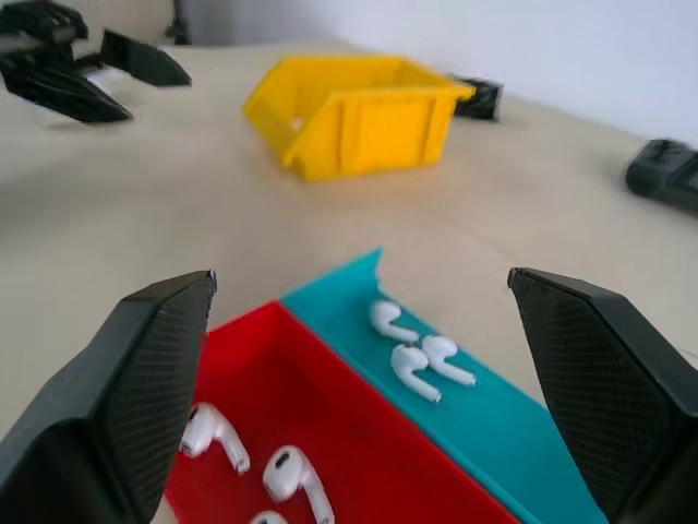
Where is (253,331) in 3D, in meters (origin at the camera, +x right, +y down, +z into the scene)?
(-0.045, 0.035, 0.214)

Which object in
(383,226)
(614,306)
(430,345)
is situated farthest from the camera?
(383,226)

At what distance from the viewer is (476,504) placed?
0.521 feet

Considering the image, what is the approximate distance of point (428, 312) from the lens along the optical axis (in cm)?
26.8

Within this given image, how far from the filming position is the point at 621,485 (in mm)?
64

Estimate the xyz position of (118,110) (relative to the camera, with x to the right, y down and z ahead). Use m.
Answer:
(-0.158, -0.105, 0.299)

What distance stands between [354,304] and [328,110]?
18.0 cm

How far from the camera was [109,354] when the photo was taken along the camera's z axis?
62 mm

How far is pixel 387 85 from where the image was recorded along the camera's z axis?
50.6 centimetres

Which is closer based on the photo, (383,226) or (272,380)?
(272,380)

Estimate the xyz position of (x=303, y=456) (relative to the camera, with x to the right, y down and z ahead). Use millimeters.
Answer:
(-17, 82, 178)

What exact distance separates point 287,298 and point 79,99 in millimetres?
204

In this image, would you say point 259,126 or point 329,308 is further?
point 259,126

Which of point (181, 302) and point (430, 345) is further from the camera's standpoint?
point (430, 345)

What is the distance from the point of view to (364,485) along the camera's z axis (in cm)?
17.6

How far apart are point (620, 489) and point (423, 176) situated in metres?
0.390

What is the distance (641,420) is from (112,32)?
0.370 metres

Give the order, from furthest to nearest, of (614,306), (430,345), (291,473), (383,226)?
(383,226) > (430,345) > (291,473) > (614,306)

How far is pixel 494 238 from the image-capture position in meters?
0.350

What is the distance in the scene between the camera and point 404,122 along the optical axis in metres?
0.406

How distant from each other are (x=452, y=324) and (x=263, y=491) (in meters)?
0.142

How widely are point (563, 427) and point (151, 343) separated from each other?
7.4 cm

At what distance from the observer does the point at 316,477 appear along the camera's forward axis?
0.173 m
